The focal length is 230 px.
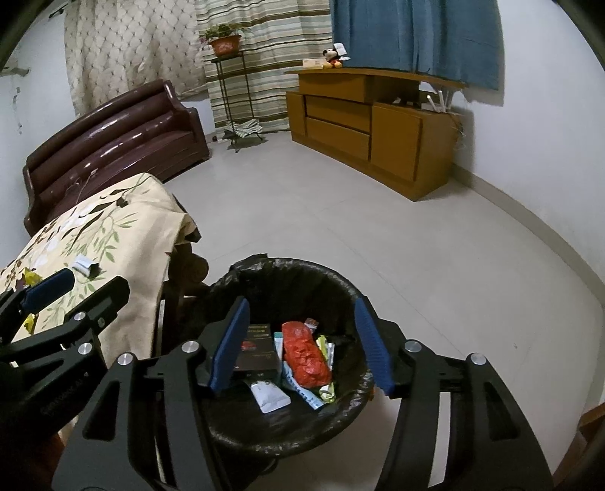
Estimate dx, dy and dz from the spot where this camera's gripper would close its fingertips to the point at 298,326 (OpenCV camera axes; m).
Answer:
(-0.007, 0.074, 0.169)

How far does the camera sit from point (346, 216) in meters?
1.149

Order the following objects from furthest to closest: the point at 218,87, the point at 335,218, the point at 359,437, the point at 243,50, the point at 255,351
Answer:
the point at 218,87 → the point at 243,50 → the point at 335,218 → the point at 359,437 → the point at 255,351

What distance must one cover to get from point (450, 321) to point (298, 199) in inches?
38.61

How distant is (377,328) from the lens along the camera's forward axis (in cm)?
8.7

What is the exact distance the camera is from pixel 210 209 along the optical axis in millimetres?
1333

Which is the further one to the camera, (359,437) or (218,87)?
(218,87)

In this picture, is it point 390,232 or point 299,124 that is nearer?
point 390,232

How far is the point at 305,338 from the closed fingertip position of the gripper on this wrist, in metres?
0.175

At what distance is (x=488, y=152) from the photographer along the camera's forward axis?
1.030 metres

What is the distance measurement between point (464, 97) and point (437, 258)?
1.074 m

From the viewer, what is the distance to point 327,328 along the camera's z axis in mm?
303

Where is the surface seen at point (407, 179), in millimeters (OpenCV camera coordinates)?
(566, -349, 1150)

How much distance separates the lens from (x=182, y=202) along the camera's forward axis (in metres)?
1.451

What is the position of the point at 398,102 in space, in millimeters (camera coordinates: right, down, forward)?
(523, -774, 1033)

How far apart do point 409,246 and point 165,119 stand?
2.408m

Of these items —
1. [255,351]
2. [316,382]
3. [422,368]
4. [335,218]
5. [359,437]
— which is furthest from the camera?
[335,218]

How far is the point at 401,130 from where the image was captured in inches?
39.47

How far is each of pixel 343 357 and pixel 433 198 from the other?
4.050 ft

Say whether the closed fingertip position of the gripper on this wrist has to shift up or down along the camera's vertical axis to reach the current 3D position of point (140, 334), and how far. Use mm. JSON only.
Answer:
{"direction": "down", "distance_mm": 44}

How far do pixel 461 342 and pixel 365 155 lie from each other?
1.152m

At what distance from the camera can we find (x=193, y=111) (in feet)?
5.396

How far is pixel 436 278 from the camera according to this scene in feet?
2.667

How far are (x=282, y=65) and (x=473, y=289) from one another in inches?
91.93

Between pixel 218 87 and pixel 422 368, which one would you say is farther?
pixel 218 87

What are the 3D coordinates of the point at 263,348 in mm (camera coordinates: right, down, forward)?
(-51, 136, 279)

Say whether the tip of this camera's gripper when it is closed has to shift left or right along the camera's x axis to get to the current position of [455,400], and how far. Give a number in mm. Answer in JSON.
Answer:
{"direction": "right", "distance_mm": 52}
